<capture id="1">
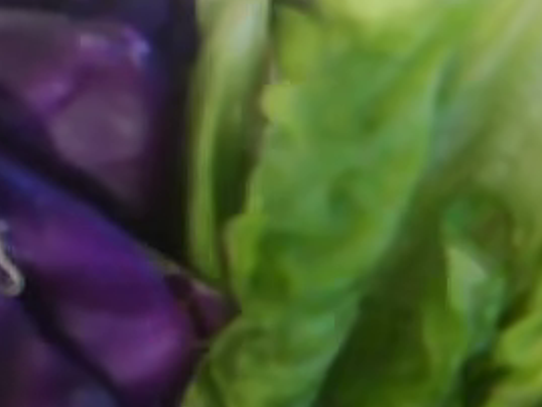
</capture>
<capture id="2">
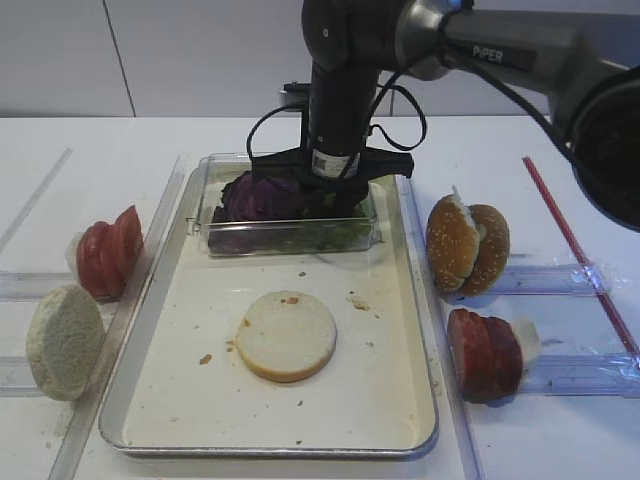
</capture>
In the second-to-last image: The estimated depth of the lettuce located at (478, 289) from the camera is 96 mm.
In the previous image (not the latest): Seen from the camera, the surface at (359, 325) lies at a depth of 101 mm.
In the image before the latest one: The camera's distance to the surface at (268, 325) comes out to 97 mm.
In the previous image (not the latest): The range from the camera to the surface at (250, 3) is 103 mm.
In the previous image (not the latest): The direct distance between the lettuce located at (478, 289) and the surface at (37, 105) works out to 47 mm.
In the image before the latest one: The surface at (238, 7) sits 103 mm from the camera.
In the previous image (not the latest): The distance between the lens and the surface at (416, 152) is 98 mm.
